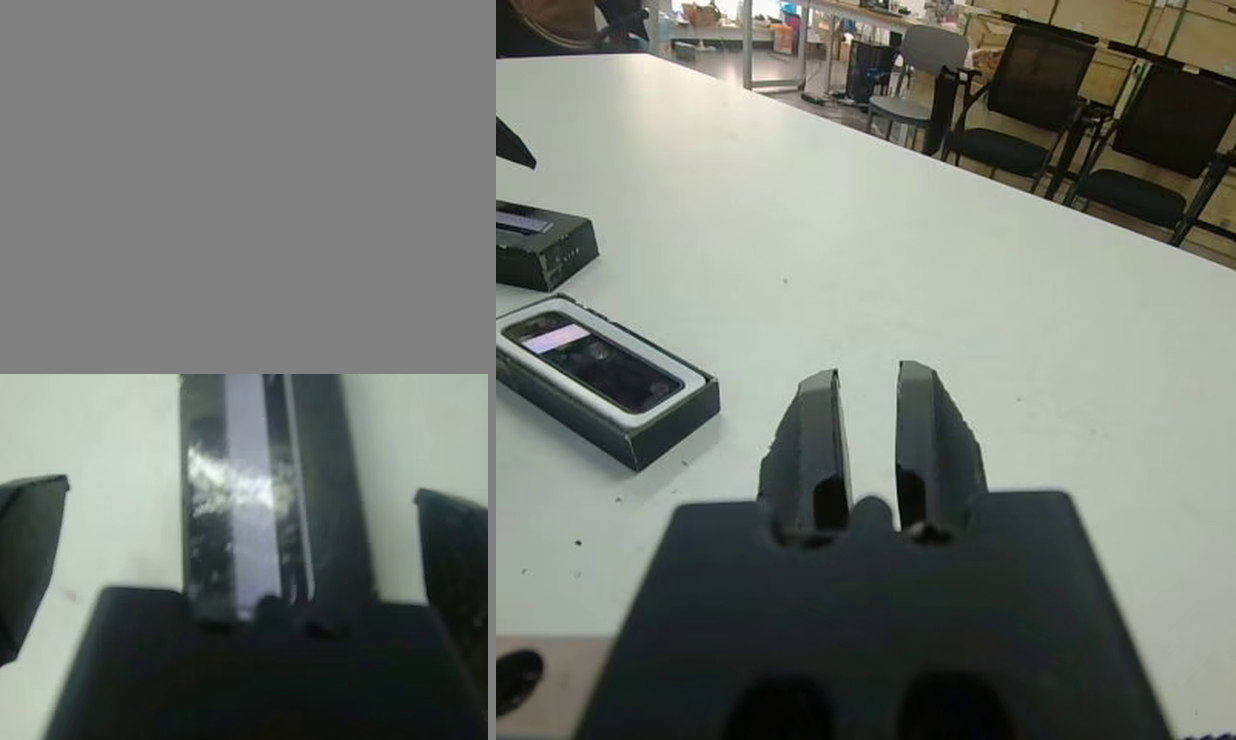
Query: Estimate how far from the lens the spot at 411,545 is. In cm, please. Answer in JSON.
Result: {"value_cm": 12.4}
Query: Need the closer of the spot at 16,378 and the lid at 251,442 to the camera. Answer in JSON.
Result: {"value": "lid at 251,442"}
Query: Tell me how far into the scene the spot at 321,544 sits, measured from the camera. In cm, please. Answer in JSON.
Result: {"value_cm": 10.1}
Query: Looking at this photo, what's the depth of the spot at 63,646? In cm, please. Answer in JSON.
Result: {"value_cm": 14.3}
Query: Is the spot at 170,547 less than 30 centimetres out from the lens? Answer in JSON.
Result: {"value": true}
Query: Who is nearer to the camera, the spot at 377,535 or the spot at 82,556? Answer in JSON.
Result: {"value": "spot at 377,535"}
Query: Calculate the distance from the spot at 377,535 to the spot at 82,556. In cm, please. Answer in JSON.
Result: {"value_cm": 10.8}
